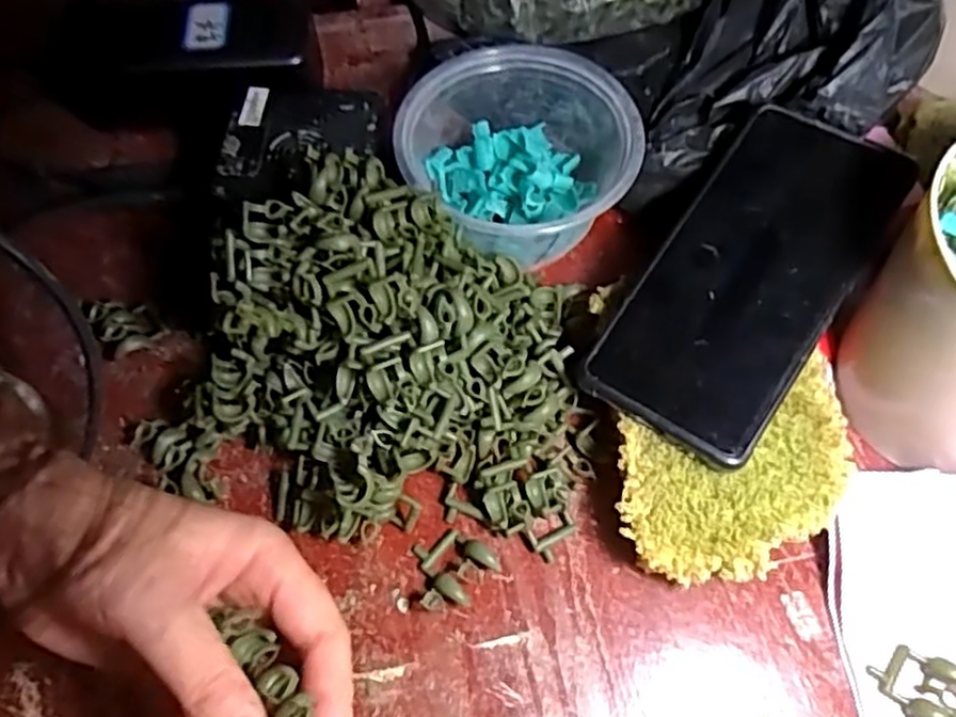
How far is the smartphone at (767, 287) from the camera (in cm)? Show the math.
Edges: (841, 131), (654, 429)
Physical size parallel to the image plane ~ 15.2 cm
Size in the image = sqrt((841 - 654)**2 + (429 - 131)**2) = 352 px
Focal length ~ 750 px
Depth = focal length * physical size / size in the image = 750 * 15.2 / 352 = 32.4 cm
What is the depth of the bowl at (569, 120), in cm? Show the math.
Edges: (420, 78), (589, 231)
Physical size parallel to the image plane ~ 11.4 cm
Size in the image = sqrt((589 - 420)**2 + (231 - 78)**2) = 228 px
Depth = focal length * physical size / size in the image = 750 * 11.4 / 228 = 37.5 cm
